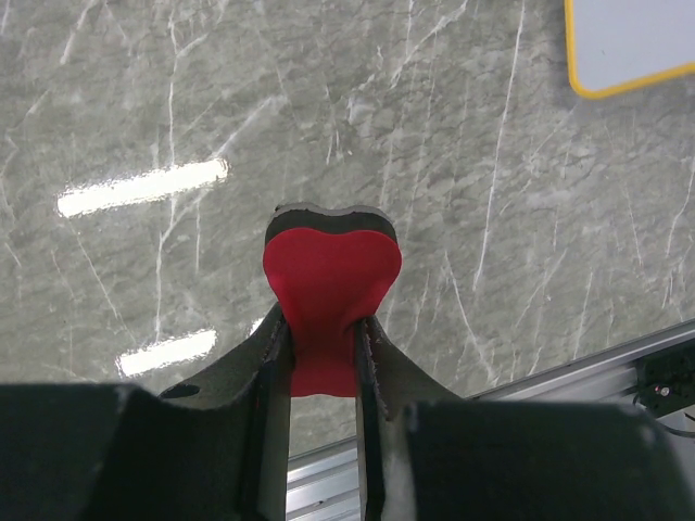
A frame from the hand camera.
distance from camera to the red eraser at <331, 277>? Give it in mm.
118 millimetres.
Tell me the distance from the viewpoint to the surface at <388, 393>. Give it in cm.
7.5 centimetres.
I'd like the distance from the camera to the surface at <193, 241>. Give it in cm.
35.1 centimetres.
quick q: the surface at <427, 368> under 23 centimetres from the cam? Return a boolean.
False
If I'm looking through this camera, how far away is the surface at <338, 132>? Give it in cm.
36.5 centimetres.
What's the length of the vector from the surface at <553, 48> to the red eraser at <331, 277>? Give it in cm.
40.1 centimetres.
